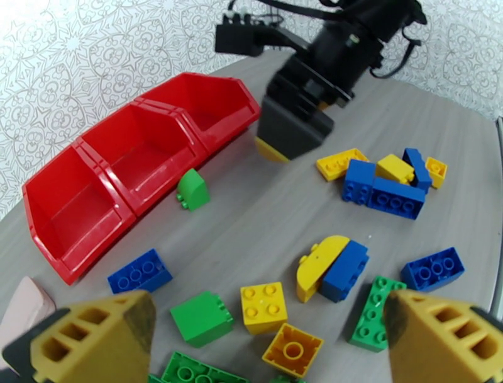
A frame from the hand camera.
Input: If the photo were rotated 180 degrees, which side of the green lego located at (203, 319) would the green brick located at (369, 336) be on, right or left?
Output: left
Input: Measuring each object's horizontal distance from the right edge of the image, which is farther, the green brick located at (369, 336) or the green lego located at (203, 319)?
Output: the green lego
